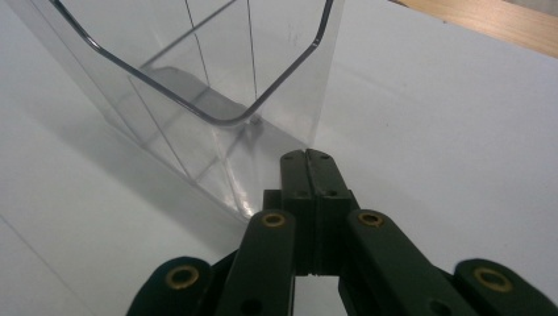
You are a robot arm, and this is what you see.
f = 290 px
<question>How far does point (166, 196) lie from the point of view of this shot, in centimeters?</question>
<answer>16 cm</answer>
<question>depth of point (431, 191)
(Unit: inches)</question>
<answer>6 in</answer>
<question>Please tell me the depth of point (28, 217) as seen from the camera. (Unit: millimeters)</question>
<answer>152 mm</answer>
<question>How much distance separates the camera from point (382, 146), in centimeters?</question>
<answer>17 cm</answer>
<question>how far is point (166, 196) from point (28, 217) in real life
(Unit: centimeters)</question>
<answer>7 cm</answer>
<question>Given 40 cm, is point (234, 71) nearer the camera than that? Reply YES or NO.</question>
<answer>YES</answer>
